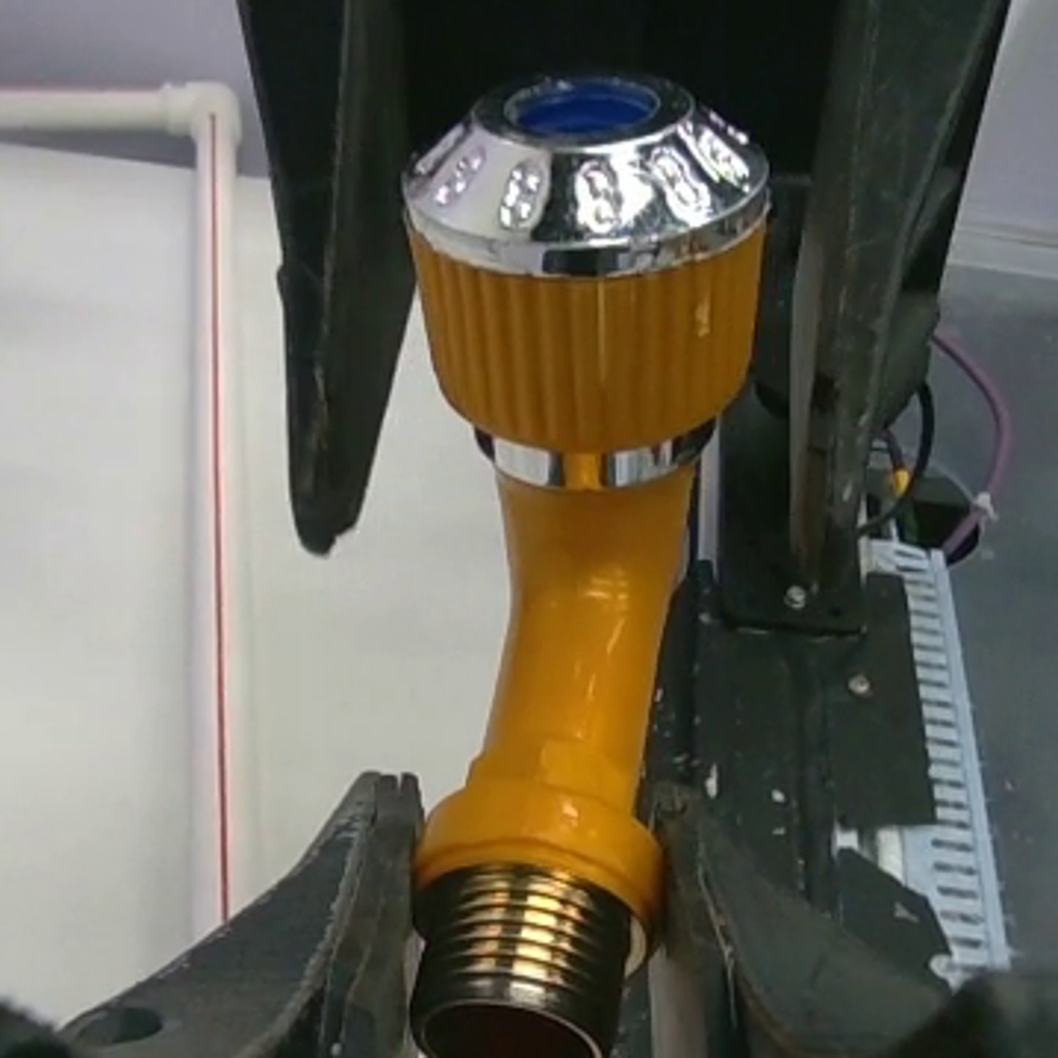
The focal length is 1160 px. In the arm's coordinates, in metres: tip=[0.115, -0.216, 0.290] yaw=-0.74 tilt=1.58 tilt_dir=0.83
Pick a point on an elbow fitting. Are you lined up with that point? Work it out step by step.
Elbow fitting: pixel (590, 213)
Spot straight below the gripper: (537, 802)
Gap right in the picture ≈ -0.001 m
Gap up in the picture ≈ 0.020 m
Picture right, in the arm's axes = (cos(yaw), sin(yaw)) = (cos(-0.74), sin(-0.74)) = (0.738, -0.674)
Picture up, in the arm's axes = (-sin(yaw), cos(yaw)) = (0.674, 0.738)
Move = gap right × picture right + gap up × picture up = -0.001 × (0.738, -0.674) + 0.020 × (0.674, 0.738) = (0.013, 0.015) m
Goal = tip + move = (0.115, -0.216) + (0.013, 0.015) = (0.128, -0.201) m
Length of the move = √(0.013² + 0.015²) = 0.01985 m
Lined up (within 0.02 m)? 0.01985 < 0.02, so yes
